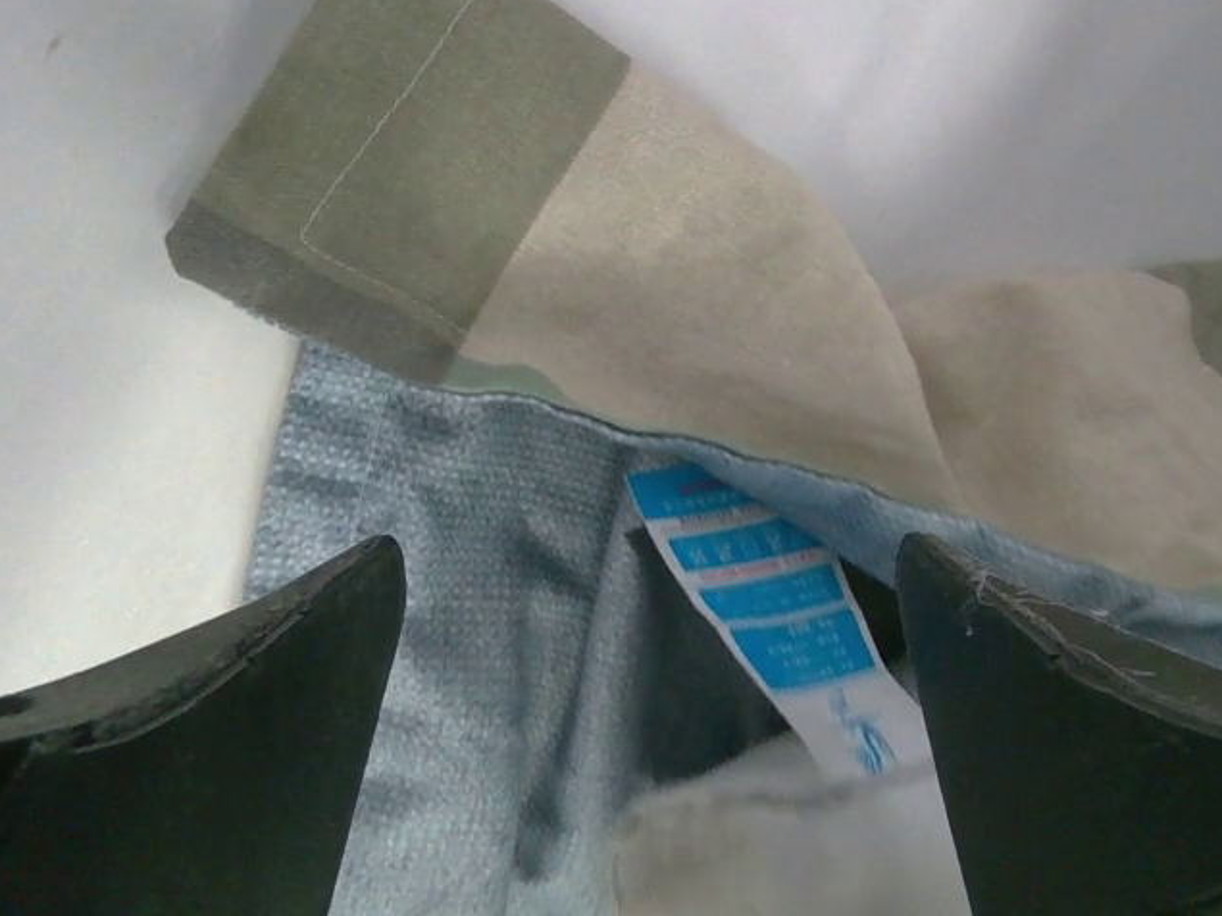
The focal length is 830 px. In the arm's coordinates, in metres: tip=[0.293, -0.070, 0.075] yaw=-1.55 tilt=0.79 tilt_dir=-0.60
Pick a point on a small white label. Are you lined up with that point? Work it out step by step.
Small white label: pixel (763, 580)
Where the gripper would land, going straight down: (520, 469)
Error right in the image ≈ 0.045 m
Error up in the image ≈ -0.024 m
Image right, in the arm's axes = (cos(yaw), sin(yaw)) = (cos(-1.55), sin(-1.55)) = (0.021, -1.000)
Image up, in the arm's axes = (-sin(yaw), cos(yaw)) = (1.000, 0.021)
Move = error right · image right + error up · image up = 0.045 · (0.021, -1.000) + (-0.024) · (1.000, 0.021) = (-0.023, -0.046) m
New position = tip + move = (0.293, -0.070) + (-0.023, -0.046) = (0.270, -0.116) m
Length of the move = √((-0.023)² + (-0.046)²) = 0.051 m
Lined up (within 0.02 m)? 0.051 ≥ 0.02, so no
